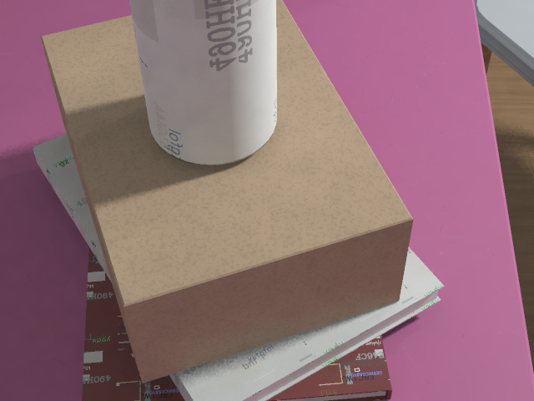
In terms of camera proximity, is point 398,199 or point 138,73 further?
point 138,73

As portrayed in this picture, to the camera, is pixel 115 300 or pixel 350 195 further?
pixel 115 300

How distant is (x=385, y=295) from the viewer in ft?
1.551

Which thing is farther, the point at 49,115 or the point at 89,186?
the point at 49,115

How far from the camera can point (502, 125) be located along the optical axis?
1455 millimetres

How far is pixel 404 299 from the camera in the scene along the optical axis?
0.484 m

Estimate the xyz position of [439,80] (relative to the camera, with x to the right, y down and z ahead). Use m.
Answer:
(0.121, -0.084, 0.630)

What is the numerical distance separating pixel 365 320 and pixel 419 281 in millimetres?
39

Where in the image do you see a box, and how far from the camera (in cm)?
(231, 222), 42.8 cm

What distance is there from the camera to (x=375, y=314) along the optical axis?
478mm

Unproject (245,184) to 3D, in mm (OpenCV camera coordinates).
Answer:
(-10, -8, 444)

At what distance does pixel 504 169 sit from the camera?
139.5 cm

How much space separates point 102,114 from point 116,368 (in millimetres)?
134

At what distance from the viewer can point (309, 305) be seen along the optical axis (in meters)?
0.454

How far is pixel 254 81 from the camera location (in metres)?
0.415

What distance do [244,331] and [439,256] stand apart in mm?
143

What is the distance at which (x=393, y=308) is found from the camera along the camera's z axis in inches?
18.92

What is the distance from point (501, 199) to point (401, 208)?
15.2cm
